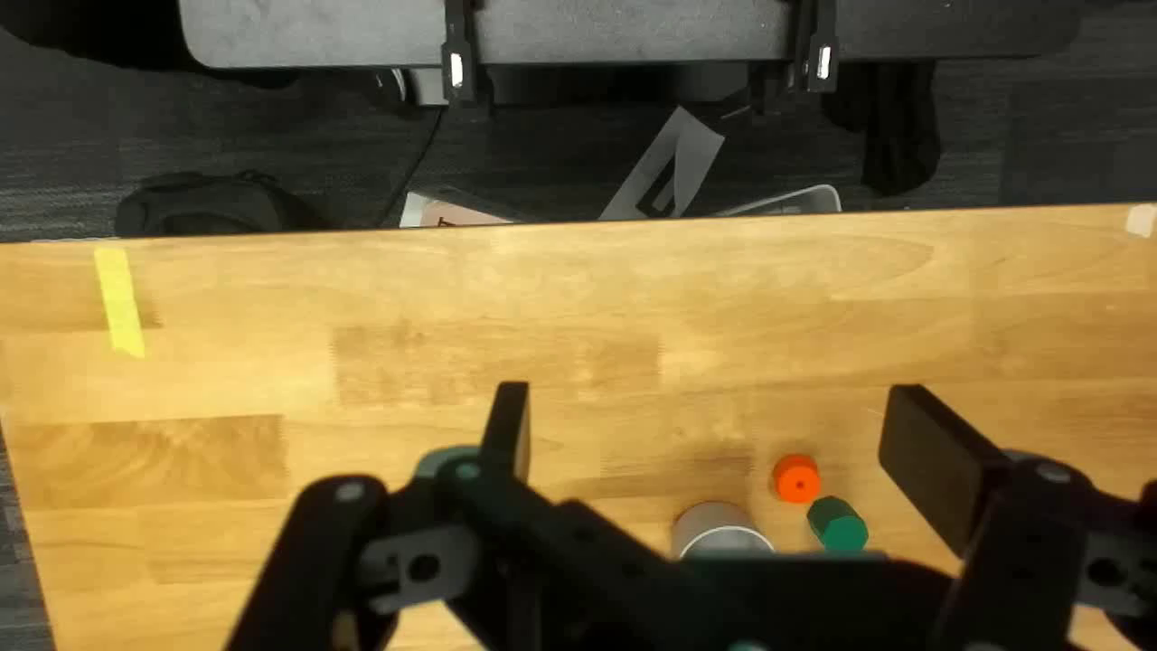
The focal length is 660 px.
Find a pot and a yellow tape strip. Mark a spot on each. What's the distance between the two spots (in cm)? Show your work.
Pot: pixel (700, 524), depth ≈ 54.2 cm
Yellow tape strip: pixel (120, 302), depth ≈ 52.7 cm
Offset in the image plane ≈ 49.7 cm
Depth offset = 54.2 - 52.7 = 1.5 cm
Total distance = √(offset in the image plane² + depth offset²) = √(49.7² + 1.5²) = 49.7 cm
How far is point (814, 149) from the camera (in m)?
1.34
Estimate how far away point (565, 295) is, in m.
0.54
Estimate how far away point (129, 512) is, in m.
0.56
